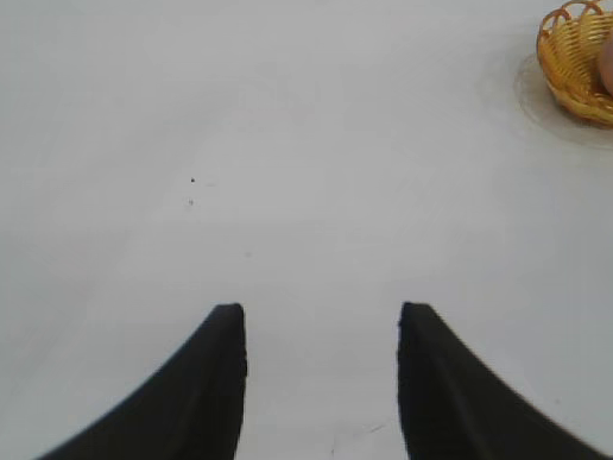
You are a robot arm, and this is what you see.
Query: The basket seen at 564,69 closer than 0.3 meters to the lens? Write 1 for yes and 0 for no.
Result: 0
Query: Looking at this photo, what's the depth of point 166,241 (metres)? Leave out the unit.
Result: 0.390
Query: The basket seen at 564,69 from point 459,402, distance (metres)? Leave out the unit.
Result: 0.419
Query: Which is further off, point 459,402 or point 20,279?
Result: point 20,279
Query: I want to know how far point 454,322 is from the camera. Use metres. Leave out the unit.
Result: 0.356
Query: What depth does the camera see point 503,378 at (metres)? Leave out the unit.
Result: 0.336
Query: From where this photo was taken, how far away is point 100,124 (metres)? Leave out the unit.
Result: 0.446
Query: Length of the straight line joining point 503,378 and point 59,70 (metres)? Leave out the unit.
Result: 0.387
